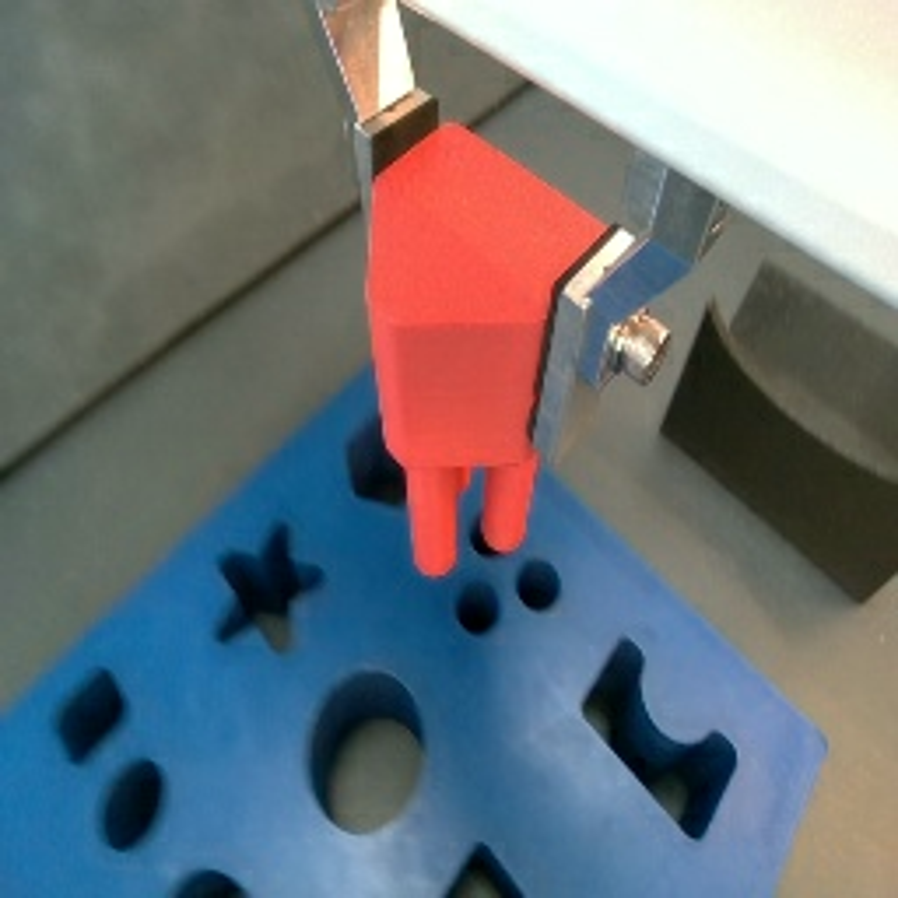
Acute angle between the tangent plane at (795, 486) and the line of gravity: 0 deg
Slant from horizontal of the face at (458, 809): 0 deg
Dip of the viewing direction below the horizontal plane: 53 deg
